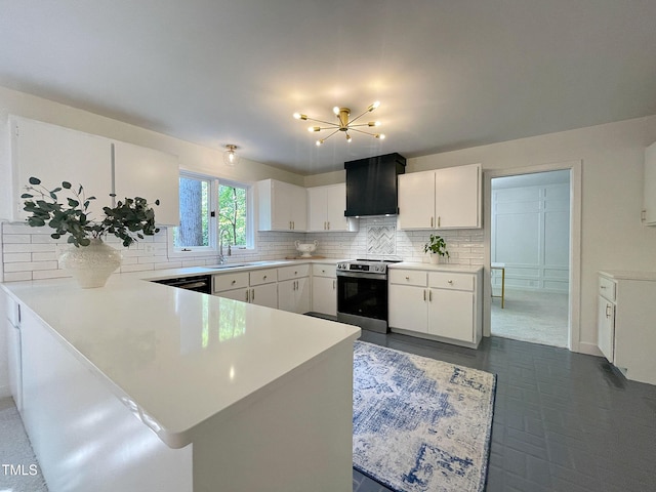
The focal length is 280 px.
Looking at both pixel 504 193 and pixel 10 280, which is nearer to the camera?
pixel 10 280

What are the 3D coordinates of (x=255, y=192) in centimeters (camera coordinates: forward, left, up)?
(420, 108, 81)

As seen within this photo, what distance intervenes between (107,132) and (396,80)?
2.66 metres

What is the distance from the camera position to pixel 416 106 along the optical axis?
245 cm

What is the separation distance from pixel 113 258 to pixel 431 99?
8.57ft

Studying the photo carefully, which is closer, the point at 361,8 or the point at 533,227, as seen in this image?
the point at 361,8

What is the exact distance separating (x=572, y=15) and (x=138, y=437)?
2.49m

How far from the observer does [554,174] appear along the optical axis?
5.50 metres

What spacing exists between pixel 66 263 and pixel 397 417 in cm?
227

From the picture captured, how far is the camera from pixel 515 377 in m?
2.47

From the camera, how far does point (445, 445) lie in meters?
1.66

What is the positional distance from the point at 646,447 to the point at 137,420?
262 cm

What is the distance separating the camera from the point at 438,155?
377 centimetres

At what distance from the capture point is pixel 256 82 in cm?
207

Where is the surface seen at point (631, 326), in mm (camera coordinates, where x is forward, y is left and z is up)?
(2398, -2605, -690)

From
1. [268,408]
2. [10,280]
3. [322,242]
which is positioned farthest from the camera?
[322,242]

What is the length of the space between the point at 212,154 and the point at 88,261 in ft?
7.69

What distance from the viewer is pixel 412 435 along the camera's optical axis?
69.0 inches

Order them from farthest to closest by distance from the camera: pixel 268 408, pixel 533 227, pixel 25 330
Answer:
pixel 533 227
pixel 25 330
pixel 268 408

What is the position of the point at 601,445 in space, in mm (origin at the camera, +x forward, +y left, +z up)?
(1651, -1612, -1177)

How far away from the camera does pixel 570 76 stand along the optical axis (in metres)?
1.99

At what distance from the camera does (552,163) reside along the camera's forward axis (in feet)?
10.1

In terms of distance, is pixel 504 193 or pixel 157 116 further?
pixel 504 193
